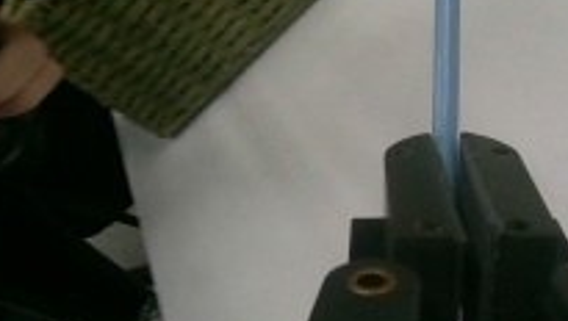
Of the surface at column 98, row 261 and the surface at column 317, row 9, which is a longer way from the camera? surface at column 98, row 261
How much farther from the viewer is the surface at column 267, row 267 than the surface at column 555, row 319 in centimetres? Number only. 25.0
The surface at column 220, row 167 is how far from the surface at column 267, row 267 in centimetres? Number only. 9.1
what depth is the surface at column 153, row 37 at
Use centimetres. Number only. 39.4
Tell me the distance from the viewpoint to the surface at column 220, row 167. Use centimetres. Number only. 38.5
